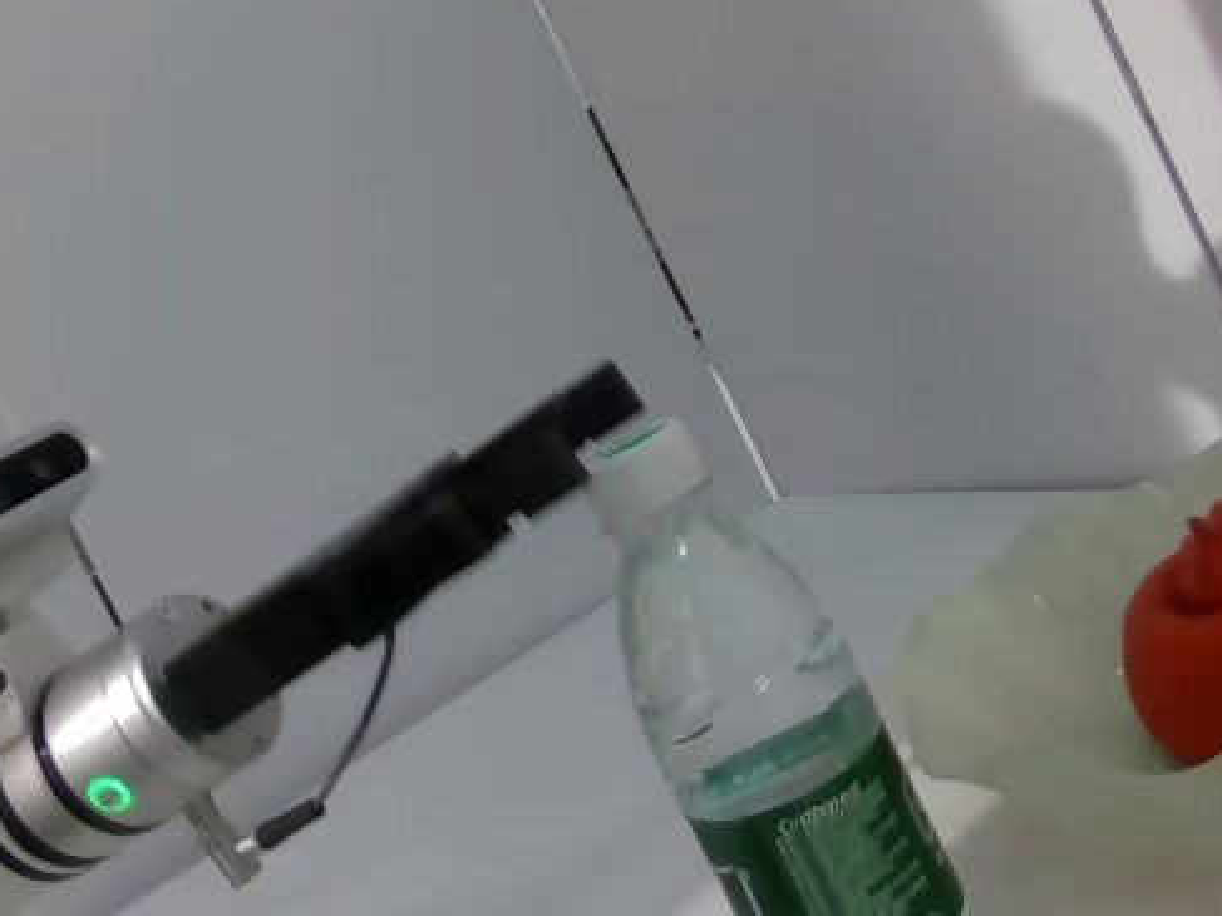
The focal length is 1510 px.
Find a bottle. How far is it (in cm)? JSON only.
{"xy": [754, 703], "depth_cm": 39.2}
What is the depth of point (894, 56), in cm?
74.0
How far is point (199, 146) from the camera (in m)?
0.89
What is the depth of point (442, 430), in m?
0.93
